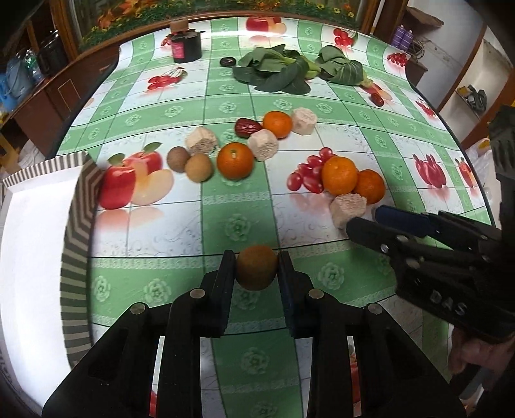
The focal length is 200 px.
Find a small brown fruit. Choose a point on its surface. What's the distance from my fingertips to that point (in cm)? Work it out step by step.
Where the fingertips would meet: at (254, 261), depth: about 13.1 cm
Small brown fruit: at (256, 268), depth: about 10.5 cm
Forward = object depth - fingertip depth = 10.5 - 13.1 = -2.6 cm
Right of the fingertips: about 0.1 cm
Down from the fingertips: about -0.3 cm
Distance = sqrt(forward^2 + right^2 + down^2) = sqrt((-2.6)^2 + 0.1^2 + (-0.3)^2) = 2.6 cm
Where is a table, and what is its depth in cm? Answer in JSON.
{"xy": [238, 225], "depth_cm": 15.5}
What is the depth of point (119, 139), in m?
0.19
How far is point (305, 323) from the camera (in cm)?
6.8
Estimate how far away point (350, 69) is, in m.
0.25
